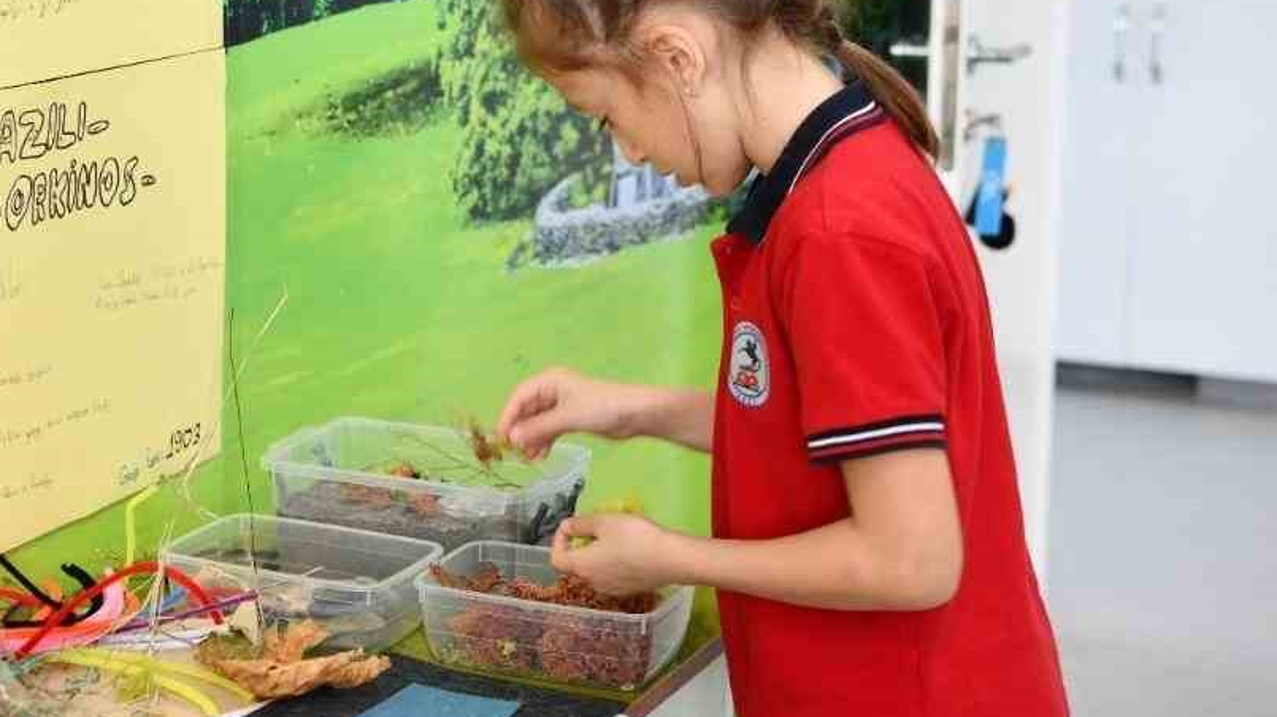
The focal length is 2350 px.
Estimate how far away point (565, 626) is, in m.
1.897
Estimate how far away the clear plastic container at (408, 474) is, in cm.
212.3
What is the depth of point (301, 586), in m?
1.995
